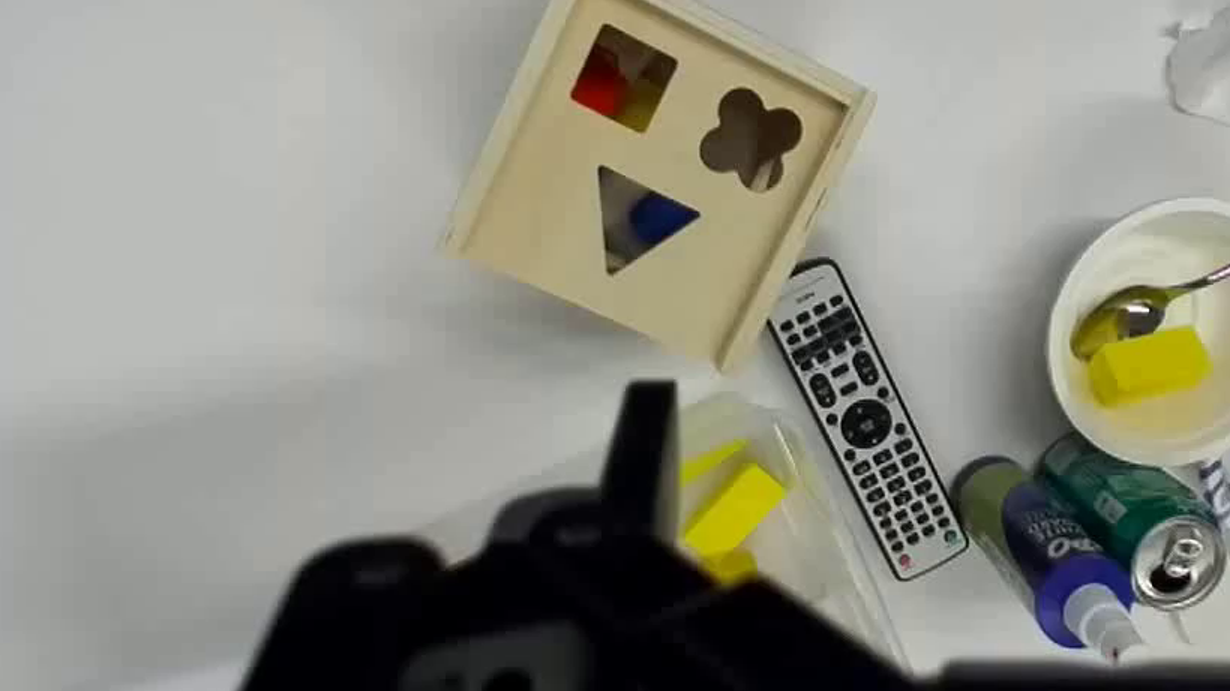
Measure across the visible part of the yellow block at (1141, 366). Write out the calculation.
Physical size ~ 6.9 cm
Opposite edges: (1089, 380), (1205, 350)
Size in the image = sqrt((1205 - 1089)**2 + (380 - 350)**2) = 120 px
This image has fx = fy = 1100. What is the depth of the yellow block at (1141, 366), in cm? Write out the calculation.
Distance from the camera = focal length * physical size / size in the image = 1100 * 6.9 / 120 = 63.2 cm
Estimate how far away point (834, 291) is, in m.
0.61
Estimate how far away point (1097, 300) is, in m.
0.65
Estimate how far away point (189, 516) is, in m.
0.60
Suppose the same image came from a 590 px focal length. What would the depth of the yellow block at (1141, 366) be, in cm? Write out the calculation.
Distance from the camera = focal length * physical size / size in the image = 590 * 6.9 / 120 = 33.9 cm
